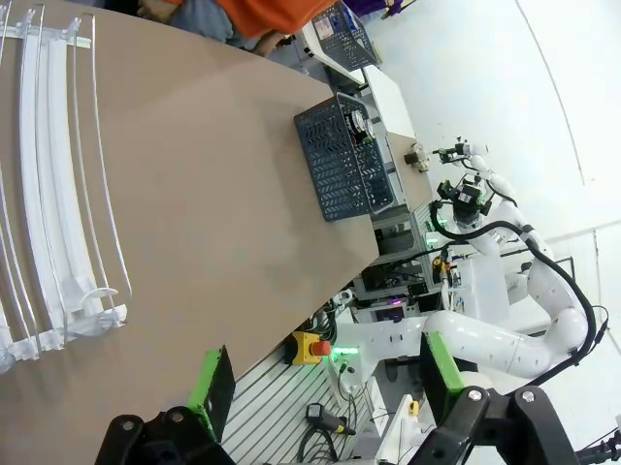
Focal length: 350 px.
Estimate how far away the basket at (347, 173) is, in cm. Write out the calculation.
Real size ≈ 28.5 cm
Edges: (326, 100), (361, 214)
Size in the image = √((361 - 326)² + (214 - 100)²) = 119 px
Depth = focal length · real size / size in the image = 350 · 28.5 / 119 = 83.8 cm
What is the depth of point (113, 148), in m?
0.38
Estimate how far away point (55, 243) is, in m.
0.30
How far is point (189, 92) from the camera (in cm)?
52.1
